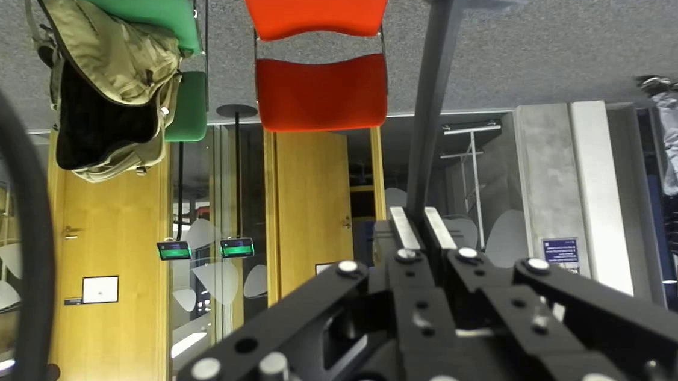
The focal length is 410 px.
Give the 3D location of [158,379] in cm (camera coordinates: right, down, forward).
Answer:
(-153.7, 161.3, 351.1)

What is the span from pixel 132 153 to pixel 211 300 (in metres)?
2.595

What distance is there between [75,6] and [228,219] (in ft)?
9.171

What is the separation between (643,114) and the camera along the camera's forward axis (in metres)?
4.223

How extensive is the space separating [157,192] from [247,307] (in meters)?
1.294

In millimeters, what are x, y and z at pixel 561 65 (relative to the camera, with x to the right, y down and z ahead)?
(1594, -894, 2960)

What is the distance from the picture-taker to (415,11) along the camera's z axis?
2.275m

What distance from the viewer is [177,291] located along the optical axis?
376.9 cm

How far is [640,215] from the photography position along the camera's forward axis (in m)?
3.851

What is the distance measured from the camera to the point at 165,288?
3581mm

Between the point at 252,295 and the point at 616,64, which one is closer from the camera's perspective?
the point at 616,64

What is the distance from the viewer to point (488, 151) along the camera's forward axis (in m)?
4.782

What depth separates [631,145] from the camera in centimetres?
394.1

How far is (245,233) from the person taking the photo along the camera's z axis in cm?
378.9

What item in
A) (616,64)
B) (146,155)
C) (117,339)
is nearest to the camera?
(146,155)

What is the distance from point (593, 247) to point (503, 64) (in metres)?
1.860

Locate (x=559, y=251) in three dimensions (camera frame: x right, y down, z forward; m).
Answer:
(1.909, 0.533, 3.594)

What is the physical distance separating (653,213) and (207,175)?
14.289 feet

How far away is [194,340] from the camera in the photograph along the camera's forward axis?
3.871m

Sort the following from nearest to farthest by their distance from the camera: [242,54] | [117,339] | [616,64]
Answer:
[242,54], [616,64], [117,339]

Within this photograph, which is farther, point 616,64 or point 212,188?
point 212,188

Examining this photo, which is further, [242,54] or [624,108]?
[624,108]

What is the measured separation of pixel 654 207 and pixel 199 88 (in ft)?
14.825
